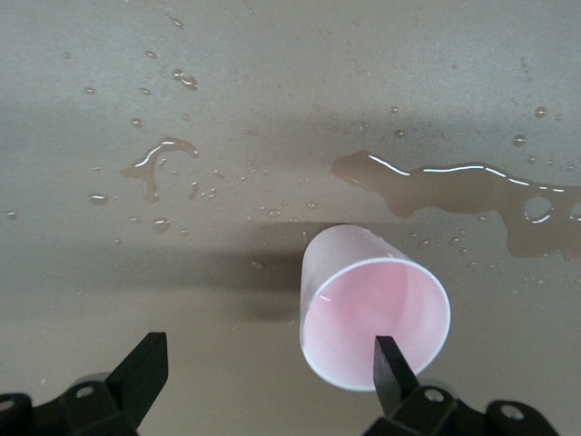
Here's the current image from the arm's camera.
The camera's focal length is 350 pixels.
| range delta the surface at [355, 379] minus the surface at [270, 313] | -0.071 metres |
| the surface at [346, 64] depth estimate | 0.214 metres |
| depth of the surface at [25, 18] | 0.195 metres |
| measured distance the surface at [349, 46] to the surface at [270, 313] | 0.190 metres |
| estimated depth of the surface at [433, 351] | 0.187 metres |
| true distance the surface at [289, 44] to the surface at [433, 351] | 0.192 metres |
